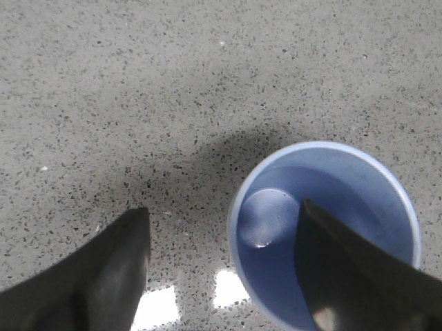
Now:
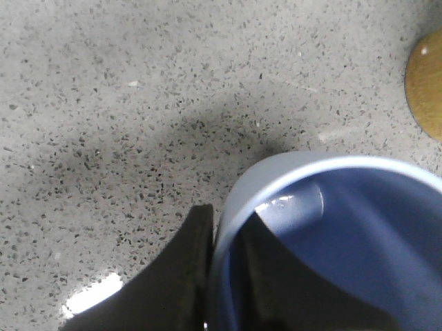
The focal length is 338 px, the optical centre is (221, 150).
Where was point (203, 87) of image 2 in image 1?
[409, 63]
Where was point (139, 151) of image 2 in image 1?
[357, 96]
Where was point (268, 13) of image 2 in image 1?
out of view
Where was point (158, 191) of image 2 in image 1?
[366, 126]
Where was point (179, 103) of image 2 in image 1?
[391, 70]
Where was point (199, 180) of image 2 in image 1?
[397, 126]
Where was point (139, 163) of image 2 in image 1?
[357, 104]
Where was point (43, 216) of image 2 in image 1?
[289, 123]
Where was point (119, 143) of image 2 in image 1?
[345, 88]
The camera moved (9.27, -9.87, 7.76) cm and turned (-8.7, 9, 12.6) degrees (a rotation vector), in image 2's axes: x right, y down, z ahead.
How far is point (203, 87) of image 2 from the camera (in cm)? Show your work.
In image 1: (409, 63)
Lens distortion: small
With the camera's turn undone = (409, 63) rotated by (8.7, -9, -12.6) degrees = (325, -20)
Parallax in x = 325 - 203 = 122 px
Pixels from centre = 325 - 221 = 104 px
Depth = (focal length * move right - pixels from centre * move ahead) / parallax = (338 * 9.27 - 104 * 7.76) / 122 = (3133.26 - 807.04) / 122 = 2326.22 / 122 = 19.1 cm
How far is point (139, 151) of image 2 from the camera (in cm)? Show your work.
In image 1: (357, 96)
Lens distortion: small
With the camera's turn undone = (357, 96) rotated by (8.7, -9, -12.6) degrees = (283, 23)
Parallax in x = 283 - 139 = 144 px
Pixels from centre = 283 - 221 = 62 px
Depth = (focal length * move right - pixels from centre * move ahead) / parallax = (338 * 9.27 - 62 * 7.76) / 144 = (3133.26 - 481.12) / 144 = 2652.14 / 144 = 18.4 cm
